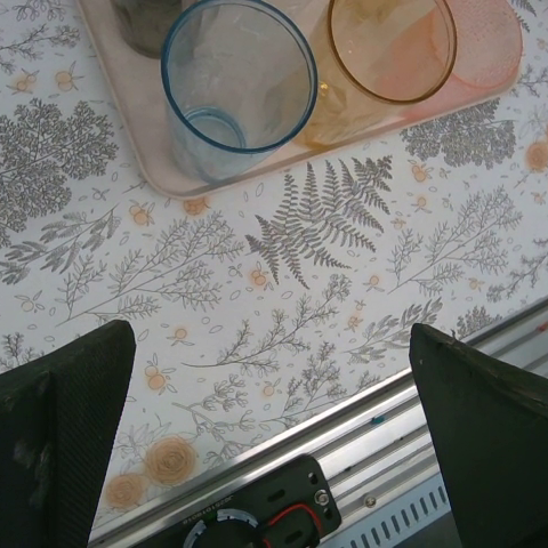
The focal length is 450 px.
<question>Determine the left-right offset of the tray at (131,73) from the fingertips.</question>
<answer>111 millimetres to the left, approximately.</answer>
<question>What's the range from the camera to the tray at (131,73)?</question>
<answer>The tray at (131,73) sits about 351 millimetres away.</answer>
